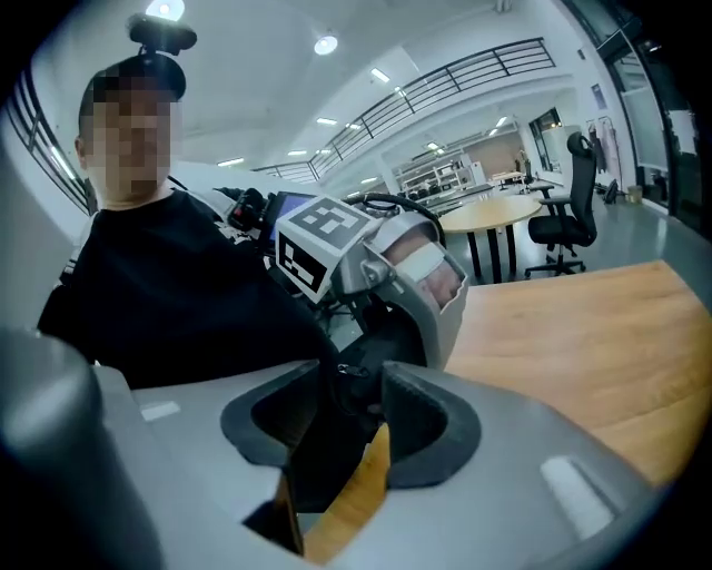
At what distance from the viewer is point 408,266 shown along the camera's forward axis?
14.0cm

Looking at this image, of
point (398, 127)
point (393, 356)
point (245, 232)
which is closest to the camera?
point (393, 356)

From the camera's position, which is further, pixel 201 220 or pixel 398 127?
pixel 398 127

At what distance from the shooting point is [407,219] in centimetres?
15.5

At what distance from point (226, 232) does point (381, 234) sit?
23.8cm

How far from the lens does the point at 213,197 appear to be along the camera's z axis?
9.58 inches

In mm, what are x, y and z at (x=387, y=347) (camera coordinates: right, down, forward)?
(32, 63, 145)

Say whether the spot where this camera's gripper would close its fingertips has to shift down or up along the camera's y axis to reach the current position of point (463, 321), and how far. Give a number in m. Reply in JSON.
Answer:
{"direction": "down", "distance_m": 0.081}

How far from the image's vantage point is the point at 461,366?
1.155ft

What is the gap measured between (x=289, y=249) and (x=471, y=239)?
216.5cm

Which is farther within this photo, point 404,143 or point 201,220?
point 404,143

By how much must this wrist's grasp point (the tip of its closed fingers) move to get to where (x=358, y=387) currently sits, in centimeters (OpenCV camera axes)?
(1.2, 3.9, 2.1)

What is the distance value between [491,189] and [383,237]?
3.384m

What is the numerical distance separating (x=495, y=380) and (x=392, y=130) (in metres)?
4.814

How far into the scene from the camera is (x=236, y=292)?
210 mm

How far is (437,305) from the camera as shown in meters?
0.132

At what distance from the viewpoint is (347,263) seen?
13.5cm

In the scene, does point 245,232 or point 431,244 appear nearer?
point 431,244

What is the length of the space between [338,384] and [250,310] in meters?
0.155

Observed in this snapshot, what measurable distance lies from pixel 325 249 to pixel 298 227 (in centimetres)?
3.5

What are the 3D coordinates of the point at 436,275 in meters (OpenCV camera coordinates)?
(0.075, -0.003, 0.141)

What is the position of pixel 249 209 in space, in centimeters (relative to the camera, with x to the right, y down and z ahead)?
(-18.2, -12.3, 25.8)

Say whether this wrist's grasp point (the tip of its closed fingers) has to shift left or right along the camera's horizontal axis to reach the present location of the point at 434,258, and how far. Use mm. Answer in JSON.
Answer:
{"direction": "right", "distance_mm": 84}

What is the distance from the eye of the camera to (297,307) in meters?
0.272

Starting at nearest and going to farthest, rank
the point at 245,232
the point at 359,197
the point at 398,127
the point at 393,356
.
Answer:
the point at 393,356
the point at 359,197
the point at 245,232
the point at 398,127

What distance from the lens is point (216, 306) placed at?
0.594 ft

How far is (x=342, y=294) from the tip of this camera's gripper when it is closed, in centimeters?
5.7
